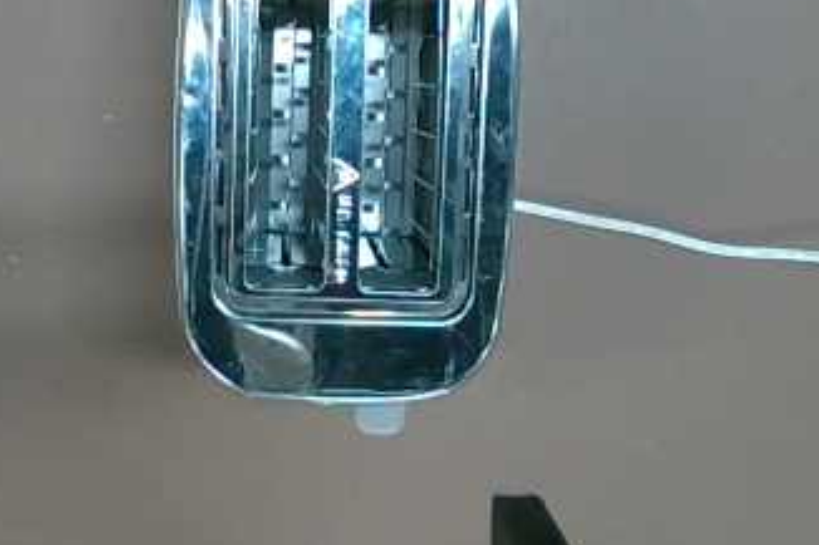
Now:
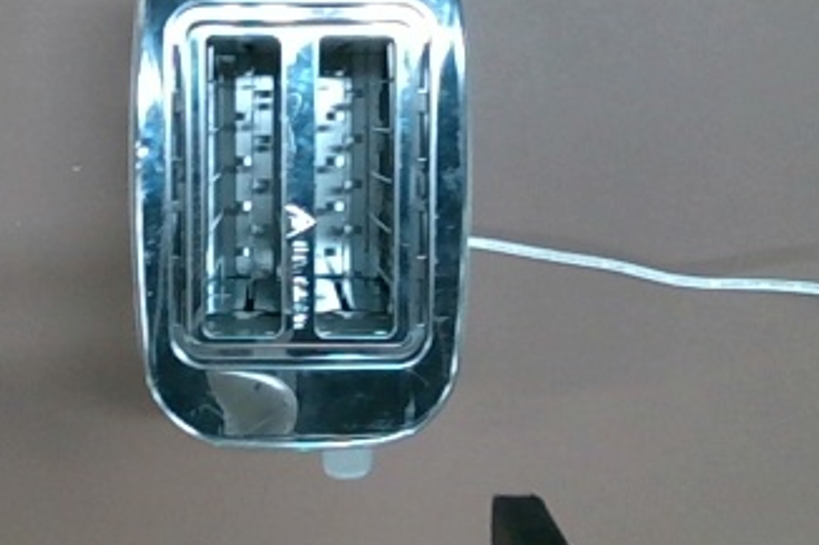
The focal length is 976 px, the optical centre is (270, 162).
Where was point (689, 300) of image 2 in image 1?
[724, 268]
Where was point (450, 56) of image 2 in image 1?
[505, 11]
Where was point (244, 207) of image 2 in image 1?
[283, 160]
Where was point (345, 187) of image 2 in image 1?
[384, 143]
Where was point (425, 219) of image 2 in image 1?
[472, 177]
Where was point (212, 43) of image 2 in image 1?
out of view
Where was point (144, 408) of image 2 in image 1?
[173, 360]
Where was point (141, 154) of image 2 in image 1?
[186, 102]
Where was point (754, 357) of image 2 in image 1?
[786, 329]
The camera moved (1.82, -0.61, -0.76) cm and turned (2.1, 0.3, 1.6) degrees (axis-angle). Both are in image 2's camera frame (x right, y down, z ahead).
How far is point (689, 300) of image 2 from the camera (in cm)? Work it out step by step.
In image 1: (724, 268)
Lens distortion: small
With the camera's turn undone = (724, 268) rotated by (-2.1, -0.3, -1.6) degrees = (723, 291)
Shift in x = 723 - 689 = 34 px
Pixels from centre = 723 - 270 = 453 px
Depth = (focal length * move right - pixels from centre * move ahead) / shift = (976 * 1.82 - 453 * (-0.76)) / 34 = (1776.32 - (-344.28)) / 34 = 2120.6 / 34 = 62.4 cm
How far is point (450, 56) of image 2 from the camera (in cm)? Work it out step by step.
In image 1: (505, 11)
Lens distortion: small
With the camera's turn undone = (505, 11) rotated by (-2.1, -0.3, -1.6) degrees = (495, 41)
Shift in x = 495 - 450 = 45 px
Pixels from centre = 495 - 270 = 225 px
Depth = (focal length * move right - pixels from centre * move ahead) / shift = (976 * 1.82 - 225 * (-0.76)) / 45 = (1776.32 - (-171)) / 45 = 1947.32 / 45 = 43.3 cm
